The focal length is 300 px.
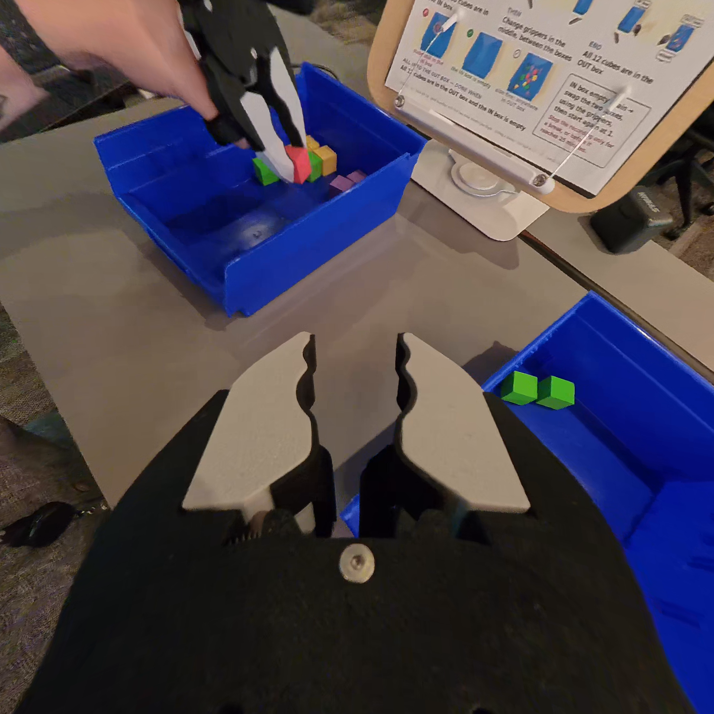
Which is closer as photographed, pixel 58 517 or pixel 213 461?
pixel 213 461

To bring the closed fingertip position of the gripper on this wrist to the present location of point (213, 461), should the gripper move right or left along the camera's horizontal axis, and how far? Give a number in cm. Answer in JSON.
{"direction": "left", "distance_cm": 3.4}

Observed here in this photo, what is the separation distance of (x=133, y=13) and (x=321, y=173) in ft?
0.865

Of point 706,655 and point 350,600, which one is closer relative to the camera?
point 350,600

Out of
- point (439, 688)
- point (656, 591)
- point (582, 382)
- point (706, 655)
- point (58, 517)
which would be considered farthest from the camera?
point (582, 382)

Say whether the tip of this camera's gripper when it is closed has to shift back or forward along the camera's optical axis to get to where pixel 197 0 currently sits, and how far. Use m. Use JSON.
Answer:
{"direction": "forward", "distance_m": 0.056}

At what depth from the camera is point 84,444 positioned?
275mm

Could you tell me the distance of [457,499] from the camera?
0.064 metres

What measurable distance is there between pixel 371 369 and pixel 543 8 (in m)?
0.391

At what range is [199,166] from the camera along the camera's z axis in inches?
14.87

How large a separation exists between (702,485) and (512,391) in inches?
7.36

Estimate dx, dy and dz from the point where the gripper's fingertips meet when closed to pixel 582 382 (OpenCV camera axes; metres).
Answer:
(0.246, 0.036, 0.182)

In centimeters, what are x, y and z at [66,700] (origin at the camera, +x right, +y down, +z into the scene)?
(-3.7, 4.3, 3.8)

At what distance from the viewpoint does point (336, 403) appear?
0.315 m

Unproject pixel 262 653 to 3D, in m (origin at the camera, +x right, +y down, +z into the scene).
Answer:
(-0.013, 0.040, 0.041)

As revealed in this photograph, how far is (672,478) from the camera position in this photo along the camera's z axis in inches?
11.97

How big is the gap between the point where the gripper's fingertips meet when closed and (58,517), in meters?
0.310

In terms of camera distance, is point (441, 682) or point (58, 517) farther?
point (58, 517)

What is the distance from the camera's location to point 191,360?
318 mm

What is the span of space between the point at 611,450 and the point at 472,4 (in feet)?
1.616

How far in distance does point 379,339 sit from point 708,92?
36.2 cm

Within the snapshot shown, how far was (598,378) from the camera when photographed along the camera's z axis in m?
0.311

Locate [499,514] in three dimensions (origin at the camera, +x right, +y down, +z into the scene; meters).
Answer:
(0.029, 0.032, 0.062)

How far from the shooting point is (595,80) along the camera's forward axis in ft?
0.954

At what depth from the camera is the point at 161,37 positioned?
0.224 meters

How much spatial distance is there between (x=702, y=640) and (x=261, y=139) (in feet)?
1.634

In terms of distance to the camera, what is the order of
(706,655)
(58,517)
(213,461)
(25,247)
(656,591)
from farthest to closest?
(25,247)
(58,517)
(656,591)
(706,655)
(213,461)
